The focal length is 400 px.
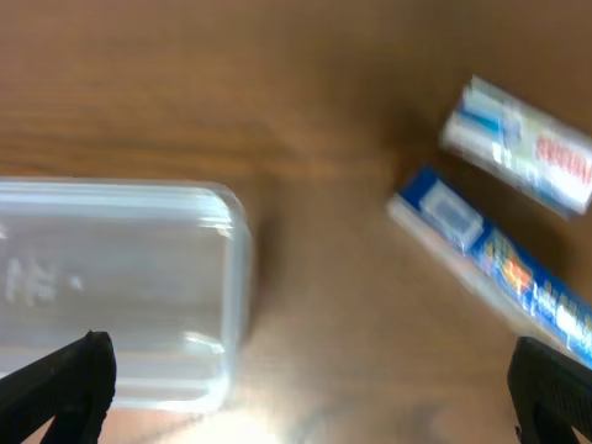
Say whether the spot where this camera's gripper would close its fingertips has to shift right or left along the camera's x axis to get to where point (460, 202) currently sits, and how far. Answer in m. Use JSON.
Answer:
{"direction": "right", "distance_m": 0.091}

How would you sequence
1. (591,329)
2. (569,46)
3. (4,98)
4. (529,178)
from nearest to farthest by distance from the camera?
(591,329) → (529,178) → (569,46) → (4,98)

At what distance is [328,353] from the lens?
12.63 inches

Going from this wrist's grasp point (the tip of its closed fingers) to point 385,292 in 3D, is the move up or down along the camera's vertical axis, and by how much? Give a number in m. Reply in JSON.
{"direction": "down", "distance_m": 0.023}

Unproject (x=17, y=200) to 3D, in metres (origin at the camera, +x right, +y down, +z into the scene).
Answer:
(-0.242, -0.019, 0.355)

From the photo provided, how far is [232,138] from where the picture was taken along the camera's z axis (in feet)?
1.14

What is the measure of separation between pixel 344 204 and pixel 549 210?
16.9cm

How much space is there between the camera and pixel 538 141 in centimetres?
29.9

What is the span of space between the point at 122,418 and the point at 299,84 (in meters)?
0.32

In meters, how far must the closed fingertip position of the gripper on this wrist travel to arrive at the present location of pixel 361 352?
0.24

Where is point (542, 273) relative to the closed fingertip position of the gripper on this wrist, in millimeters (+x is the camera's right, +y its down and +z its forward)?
(134, -6, 122)

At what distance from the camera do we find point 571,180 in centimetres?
29.3

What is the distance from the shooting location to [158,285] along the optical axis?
338 millimetres

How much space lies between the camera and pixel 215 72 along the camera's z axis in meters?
0.36

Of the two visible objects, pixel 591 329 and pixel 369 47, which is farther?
pixel 369 47

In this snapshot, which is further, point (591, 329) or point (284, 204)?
point (284, 204)

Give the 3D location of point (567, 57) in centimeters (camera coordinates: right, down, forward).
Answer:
(23.6, -14.3, 33.5)

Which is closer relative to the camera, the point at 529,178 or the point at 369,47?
the point at 529,178

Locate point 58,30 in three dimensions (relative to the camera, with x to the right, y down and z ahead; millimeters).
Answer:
(-219, -177, 374)

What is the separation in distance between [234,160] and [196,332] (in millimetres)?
146

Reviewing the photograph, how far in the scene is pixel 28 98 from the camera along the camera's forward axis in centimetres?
36.8

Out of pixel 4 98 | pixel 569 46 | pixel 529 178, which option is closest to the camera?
pixel 529 178

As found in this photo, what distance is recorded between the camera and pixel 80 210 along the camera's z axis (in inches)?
13.77

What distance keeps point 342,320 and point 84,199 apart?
9.56 inches

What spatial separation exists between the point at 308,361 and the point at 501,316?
6.24 inches

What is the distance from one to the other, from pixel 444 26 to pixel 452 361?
28.7cm

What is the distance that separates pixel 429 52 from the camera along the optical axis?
1.132ft
